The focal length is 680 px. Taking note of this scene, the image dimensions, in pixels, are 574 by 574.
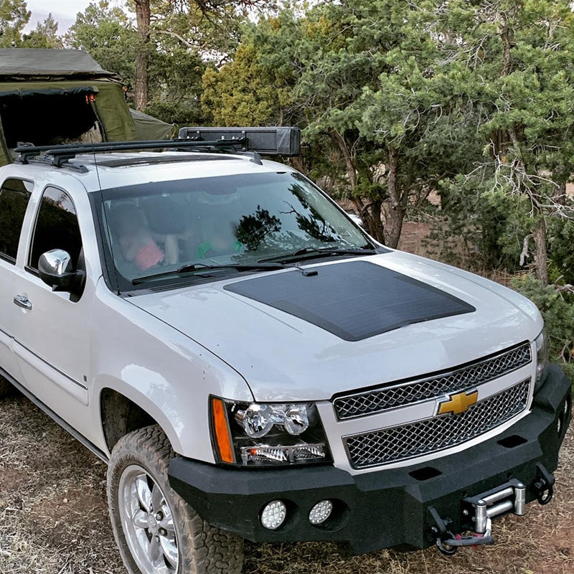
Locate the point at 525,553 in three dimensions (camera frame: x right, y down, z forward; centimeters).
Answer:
(122, 137, 350)

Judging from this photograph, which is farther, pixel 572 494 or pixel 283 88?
pixel 283 88

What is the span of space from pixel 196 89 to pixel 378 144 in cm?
812

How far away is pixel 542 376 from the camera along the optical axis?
131 inches

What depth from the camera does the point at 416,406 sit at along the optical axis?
8.71ft

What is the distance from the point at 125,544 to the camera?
3.21 metres

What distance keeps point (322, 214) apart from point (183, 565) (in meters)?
2.24

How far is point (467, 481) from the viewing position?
2660 millimetres

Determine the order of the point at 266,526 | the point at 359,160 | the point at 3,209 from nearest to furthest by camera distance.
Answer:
1. the point at 266,526
2. the point at 3,209
3. the point at 359,160

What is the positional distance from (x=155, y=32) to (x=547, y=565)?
1742 centimetres

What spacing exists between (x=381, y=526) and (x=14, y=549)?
2088 mm

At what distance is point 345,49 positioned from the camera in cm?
1051

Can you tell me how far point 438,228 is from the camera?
11352 mm

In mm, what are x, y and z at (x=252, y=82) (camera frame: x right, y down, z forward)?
(-627, -3677, 12281)

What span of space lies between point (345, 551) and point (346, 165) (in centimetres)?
951

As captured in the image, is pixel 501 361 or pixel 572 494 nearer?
pixel 501 361

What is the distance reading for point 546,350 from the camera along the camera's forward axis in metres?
3.38

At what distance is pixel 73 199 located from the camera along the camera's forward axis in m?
3.70

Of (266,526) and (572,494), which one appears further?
(572,494)

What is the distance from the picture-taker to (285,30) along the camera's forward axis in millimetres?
10898

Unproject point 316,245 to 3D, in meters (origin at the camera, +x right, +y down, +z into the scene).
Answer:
(0.17, -0.24, 3.92)

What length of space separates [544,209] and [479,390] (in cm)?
466

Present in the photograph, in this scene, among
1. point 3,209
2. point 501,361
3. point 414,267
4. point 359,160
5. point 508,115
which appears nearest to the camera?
point 501,361
